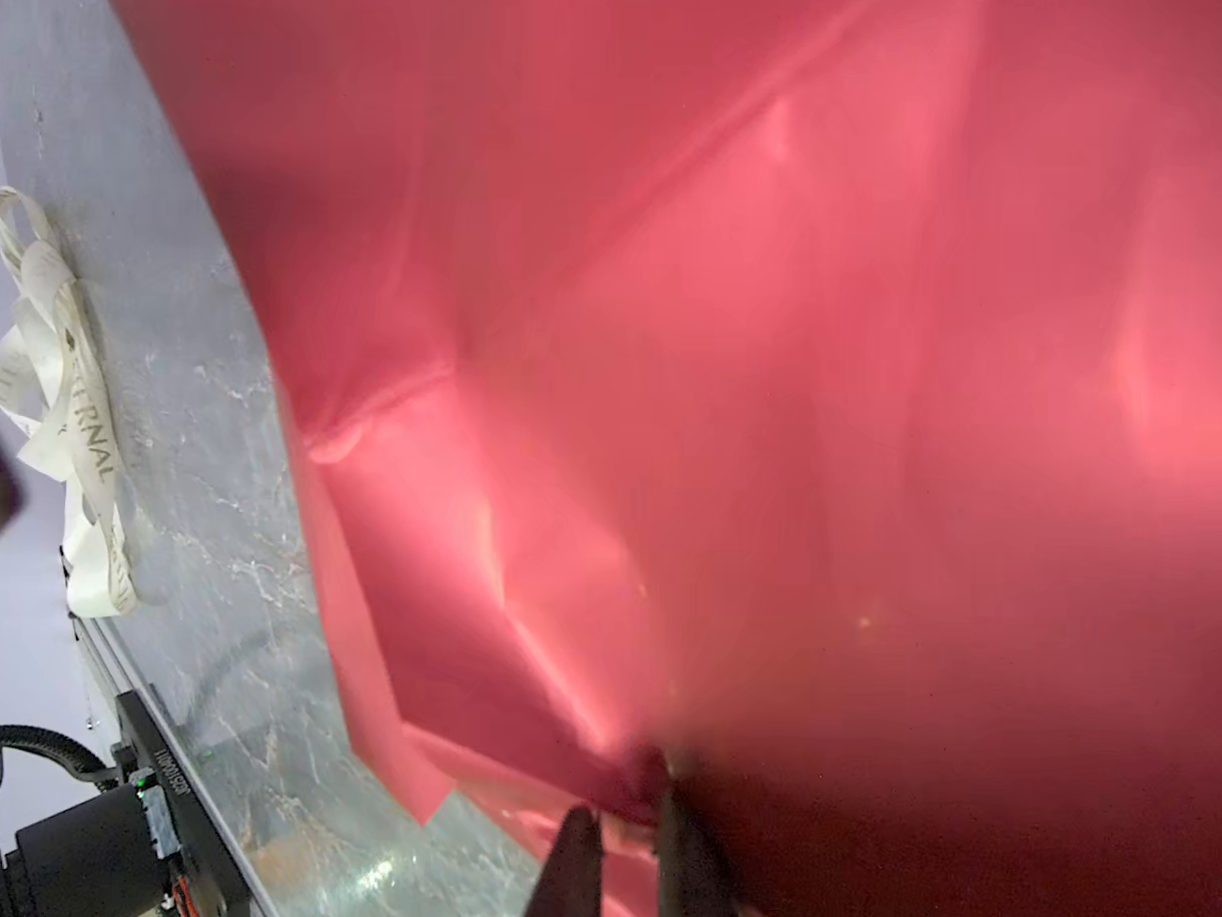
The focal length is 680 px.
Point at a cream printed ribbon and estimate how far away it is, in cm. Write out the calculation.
Location: (73, 401)
Opposite edges: (5, 188), (96, 617)
Size in the image = √((96 - 5)² + (617 - 188)²) = 439 px
Actual size ≈ 22.8 cm
Depth = focal length · actual size / size in the image = 680 · 22.8 / 439 = 35.3 cm
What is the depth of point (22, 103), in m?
0.37
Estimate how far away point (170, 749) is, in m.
0.37
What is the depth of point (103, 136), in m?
0.26
